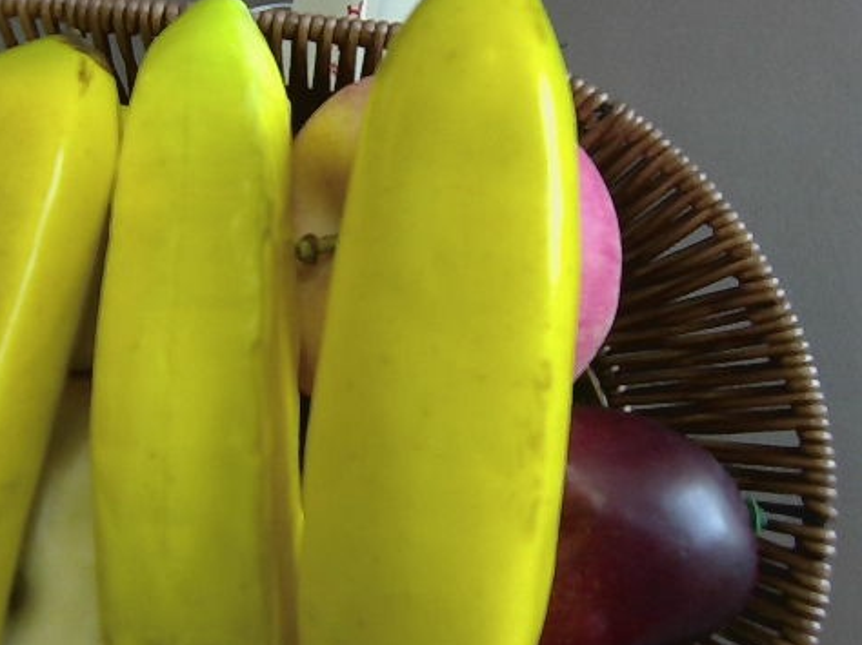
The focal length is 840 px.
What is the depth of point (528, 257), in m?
0.120
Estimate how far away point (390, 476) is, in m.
0.118
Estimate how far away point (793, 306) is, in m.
0.243
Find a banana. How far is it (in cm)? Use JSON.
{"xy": [435, 449], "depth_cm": 11.6}
